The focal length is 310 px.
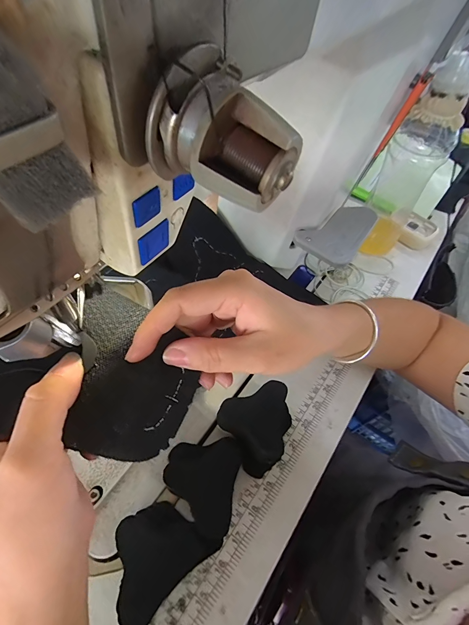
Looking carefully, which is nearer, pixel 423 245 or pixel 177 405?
pixel 177 405

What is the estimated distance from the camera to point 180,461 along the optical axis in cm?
28.7

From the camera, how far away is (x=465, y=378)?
0.269 meters

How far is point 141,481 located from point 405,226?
0.519 metres

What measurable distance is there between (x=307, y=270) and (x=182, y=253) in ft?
0.621

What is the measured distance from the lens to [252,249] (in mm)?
430

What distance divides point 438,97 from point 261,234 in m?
0.230

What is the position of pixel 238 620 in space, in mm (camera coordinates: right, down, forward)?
(4, 255, 253)

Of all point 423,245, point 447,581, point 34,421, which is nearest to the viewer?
point 34,421

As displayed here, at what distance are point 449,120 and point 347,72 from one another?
0.624 ft

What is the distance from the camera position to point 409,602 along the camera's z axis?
0.201m

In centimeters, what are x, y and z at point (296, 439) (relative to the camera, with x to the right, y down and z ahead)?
(6.8, 13.7, 33.1)

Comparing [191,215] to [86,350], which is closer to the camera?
[86,350]

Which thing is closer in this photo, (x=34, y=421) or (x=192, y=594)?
(x=34, y=421)

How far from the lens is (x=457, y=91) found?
0.313 m

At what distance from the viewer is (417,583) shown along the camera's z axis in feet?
0.701

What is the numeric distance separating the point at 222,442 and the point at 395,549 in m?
0.163

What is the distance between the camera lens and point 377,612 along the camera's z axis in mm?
220

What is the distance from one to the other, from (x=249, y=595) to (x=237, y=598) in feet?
0.036

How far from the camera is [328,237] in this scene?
0.362 meters

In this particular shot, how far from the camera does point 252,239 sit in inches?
16.36

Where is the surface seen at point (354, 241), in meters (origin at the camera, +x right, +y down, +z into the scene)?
(0.144, -0.085, 0.367)

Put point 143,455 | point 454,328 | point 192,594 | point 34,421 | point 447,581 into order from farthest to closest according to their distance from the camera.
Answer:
point 454,328 → point 192,594 → point 447,581 → point 143,455 → point 34,421
